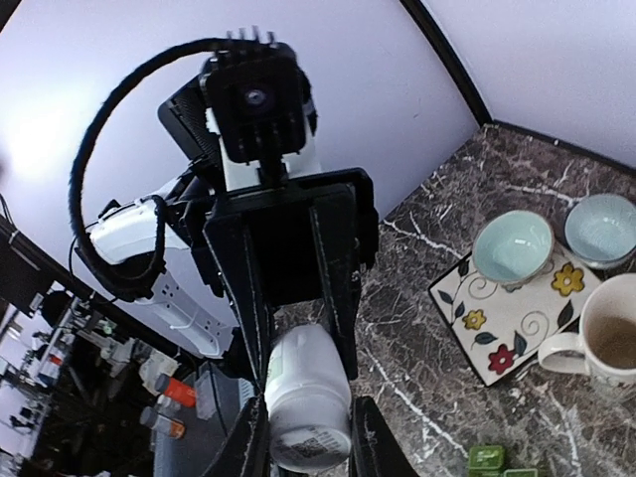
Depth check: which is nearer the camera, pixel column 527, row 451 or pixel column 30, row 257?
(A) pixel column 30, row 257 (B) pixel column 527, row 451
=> (B)
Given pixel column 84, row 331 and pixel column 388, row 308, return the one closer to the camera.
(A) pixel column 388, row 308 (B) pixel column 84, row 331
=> (A)
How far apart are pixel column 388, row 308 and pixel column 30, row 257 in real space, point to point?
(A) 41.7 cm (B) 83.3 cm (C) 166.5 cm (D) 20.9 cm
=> (B)
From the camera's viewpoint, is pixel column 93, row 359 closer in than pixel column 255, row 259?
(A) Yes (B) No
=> (B)
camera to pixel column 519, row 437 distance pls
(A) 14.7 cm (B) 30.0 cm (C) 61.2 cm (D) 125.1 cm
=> (B)
